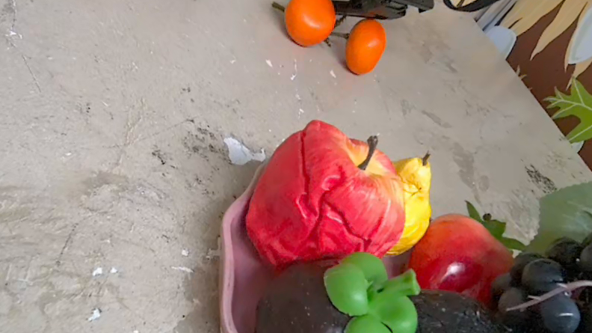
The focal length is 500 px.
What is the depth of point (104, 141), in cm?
26.8
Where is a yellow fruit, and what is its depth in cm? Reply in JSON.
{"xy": [418, 220], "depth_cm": 28.2}
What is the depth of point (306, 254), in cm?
23.0
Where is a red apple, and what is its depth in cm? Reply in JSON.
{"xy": [458, 257], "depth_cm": 27.9}
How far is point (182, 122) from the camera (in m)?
0.307
